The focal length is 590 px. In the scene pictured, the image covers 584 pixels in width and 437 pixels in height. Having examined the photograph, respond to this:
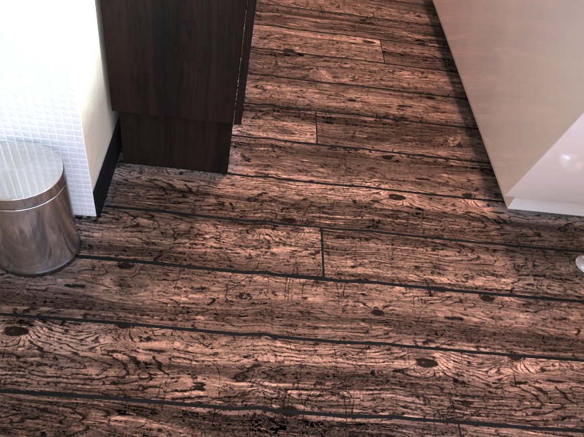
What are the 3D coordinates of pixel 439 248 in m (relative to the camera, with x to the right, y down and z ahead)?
(0.44, 0.09, 1.76)

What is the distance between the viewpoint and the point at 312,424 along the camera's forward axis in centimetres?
131

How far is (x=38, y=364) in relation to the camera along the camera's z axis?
1.30 m

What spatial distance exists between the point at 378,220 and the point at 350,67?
2.98 ft

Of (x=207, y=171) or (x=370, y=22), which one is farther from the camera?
(x=370, y=22)

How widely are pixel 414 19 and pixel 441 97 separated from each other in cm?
67

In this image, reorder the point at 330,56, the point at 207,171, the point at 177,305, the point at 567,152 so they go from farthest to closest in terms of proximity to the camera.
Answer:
the point at 330,56 → the point at 207,171 → the point at 567,152 → the point at 177,305

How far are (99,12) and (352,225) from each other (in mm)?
896

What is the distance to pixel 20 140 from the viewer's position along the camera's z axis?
143 cm

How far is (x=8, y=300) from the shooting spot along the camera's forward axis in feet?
4.61

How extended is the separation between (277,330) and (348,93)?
117 centimetres

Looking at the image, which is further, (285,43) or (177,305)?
(285,43)

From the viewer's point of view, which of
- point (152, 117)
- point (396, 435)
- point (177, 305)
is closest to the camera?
point (396, 435)

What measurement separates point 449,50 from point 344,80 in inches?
24.5

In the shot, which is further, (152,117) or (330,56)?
(330,56)

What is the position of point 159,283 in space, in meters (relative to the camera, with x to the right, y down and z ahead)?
(-0.34, 0.17, 1.51)

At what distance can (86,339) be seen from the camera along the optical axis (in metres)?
1.36

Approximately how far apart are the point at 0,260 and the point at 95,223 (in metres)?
0.28

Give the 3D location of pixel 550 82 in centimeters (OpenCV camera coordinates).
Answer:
(68, -36, 161)

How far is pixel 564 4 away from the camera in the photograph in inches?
62.9

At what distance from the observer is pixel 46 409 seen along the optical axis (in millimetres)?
1233

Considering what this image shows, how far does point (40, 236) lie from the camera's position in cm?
136

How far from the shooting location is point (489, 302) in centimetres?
164
